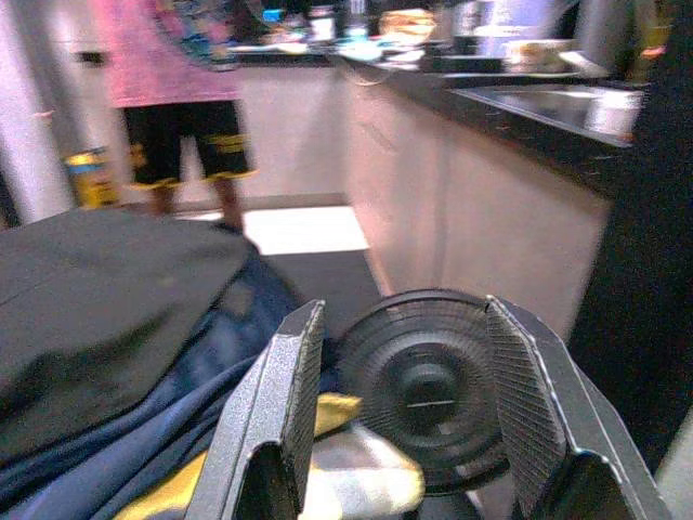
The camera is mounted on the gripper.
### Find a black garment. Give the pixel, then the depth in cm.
96,314, 26.1 cm

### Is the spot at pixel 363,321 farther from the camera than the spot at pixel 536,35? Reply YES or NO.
NO

